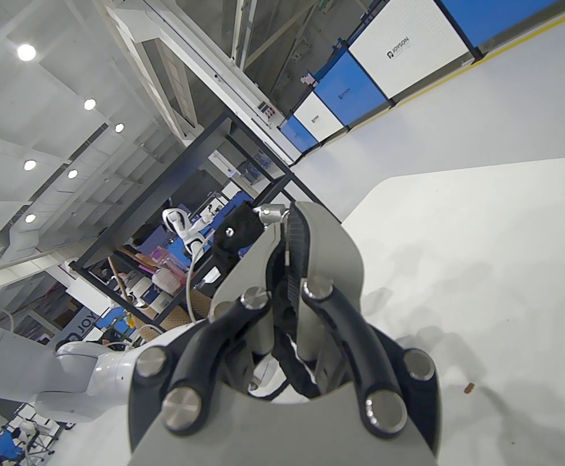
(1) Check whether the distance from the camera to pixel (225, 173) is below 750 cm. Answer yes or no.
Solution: yes
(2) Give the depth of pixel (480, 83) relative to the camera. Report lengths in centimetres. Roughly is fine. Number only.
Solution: 256
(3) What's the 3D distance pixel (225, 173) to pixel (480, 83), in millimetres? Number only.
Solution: 4650
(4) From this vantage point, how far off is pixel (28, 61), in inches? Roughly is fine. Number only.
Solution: 128
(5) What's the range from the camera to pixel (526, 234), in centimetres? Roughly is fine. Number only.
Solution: 29
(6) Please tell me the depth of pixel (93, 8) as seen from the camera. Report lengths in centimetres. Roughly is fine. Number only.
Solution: 339
